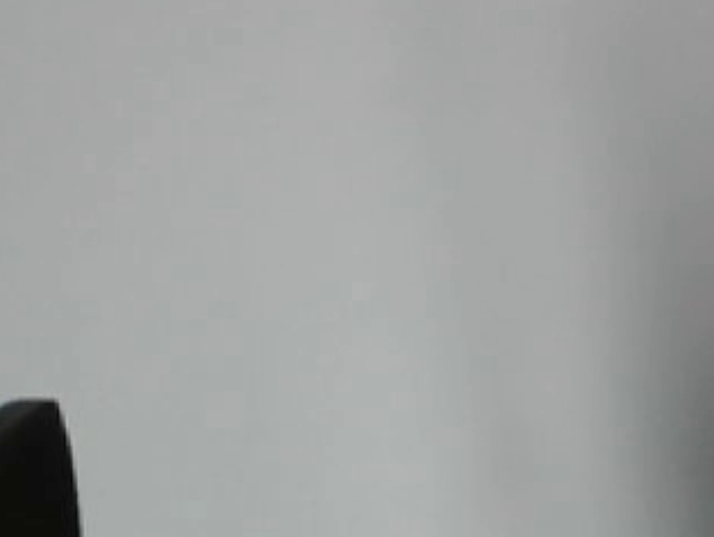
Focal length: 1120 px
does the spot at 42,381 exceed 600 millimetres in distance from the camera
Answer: no
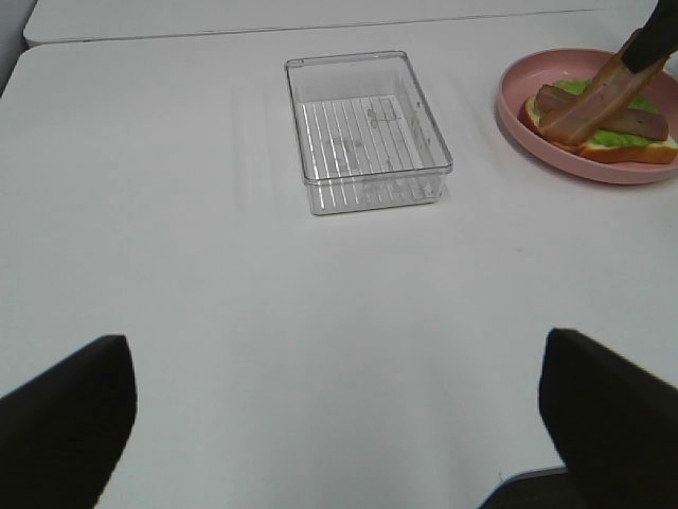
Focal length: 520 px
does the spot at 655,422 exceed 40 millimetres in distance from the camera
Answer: yes
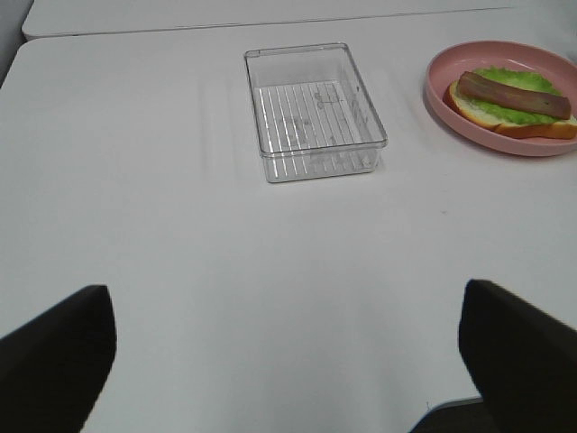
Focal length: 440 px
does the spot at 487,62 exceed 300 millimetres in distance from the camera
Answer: yes
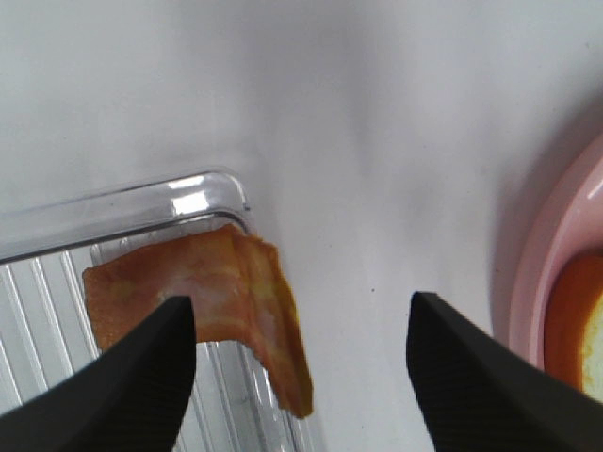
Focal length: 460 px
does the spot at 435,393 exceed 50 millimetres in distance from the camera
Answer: yes
